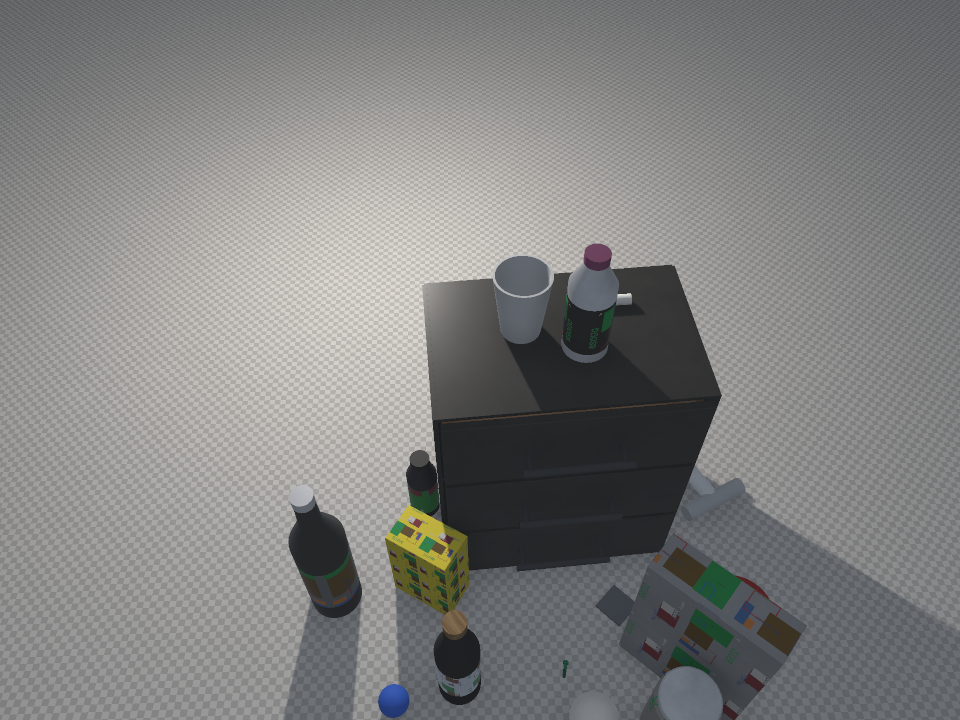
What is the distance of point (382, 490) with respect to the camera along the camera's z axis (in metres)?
1.32

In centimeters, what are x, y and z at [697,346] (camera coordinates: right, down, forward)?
(27.2, -1.7, 98.7)

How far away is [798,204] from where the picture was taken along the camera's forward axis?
177.1cm

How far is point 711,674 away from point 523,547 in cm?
31.1

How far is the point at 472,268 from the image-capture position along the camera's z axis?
165.0 centimetres

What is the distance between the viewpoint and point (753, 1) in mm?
2353

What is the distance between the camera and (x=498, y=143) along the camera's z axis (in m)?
1.92

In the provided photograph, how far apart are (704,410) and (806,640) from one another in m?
0.46

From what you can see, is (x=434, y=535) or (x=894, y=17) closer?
(x=434, y=535)

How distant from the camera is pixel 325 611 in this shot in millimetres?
1167

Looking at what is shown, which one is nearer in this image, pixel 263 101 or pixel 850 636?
pixel 850 636

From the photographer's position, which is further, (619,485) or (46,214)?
(46,214)

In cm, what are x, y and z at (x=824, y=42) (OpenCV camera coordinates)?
(96.0, -88.5, 220.4)

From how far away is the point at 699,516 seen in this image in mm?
1276

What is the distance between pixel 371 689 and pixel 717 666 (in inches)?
18.75

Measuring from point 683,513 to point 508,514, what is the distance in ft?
1.14

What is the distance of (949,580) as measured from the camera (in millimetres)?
1214
